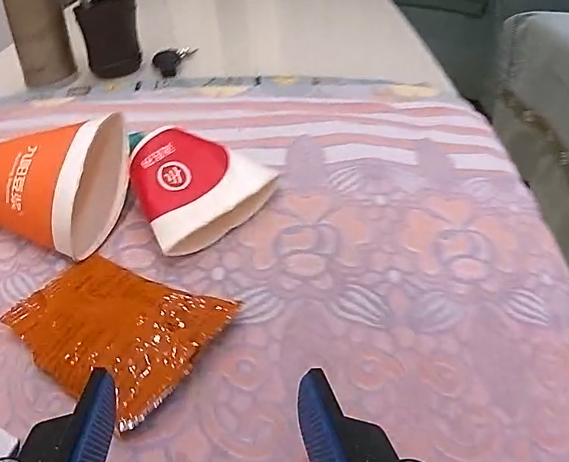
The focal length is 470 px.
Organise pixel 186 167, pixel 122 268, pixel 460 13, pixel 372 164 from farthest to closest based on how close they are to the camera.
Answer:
pixel 460 13
pixel 372 164
pixel 186 167
pixel 122 268

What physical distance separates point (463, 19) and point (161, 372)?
1220 millimetres

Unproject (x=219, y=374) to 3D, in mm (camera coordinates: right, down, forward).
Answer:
(-30, 67, 213)

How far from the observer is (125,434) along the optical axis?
0.187 metres

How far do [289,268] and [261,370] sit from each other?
0.070 meters

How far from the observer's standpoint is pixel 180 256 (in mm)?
275

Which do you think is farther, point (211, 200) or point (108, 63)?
point (108, 63)

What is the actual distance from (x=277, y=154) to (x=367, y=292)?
5.85 inches

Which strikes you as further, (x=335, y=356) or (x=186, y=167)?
(x=186, y=167)

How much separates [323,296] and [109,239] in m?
0.141

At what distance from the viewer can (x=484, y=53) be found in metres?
1.151

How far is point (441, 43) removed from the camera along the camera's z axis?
1.161 meters

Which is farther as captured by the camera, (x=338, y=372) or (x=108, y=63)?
(x=108, y=63)

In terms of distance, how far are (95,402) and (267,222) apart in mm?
214

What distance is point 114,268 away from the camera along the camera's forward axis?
25.7 centimetres

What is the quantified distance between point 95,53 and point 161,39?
0.478 ft

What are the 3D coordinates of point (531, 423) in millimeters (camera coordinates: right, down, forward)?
(120, 86, 187)

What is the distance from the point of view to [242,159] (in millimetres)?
306

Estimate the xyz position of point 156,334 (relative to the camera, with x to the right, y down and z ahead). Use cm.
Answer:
(-6.1, 5.0, 21.7)

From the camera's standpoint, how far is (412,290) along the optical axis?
9.93 inches

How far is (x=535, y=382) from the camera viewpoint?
0.204 metres

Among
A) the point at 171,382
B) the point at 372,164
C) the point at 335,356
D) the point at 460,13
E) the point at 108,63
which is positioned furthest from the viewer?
the point at 460,13

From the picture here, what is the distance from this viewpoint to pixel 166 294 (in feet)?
0.778
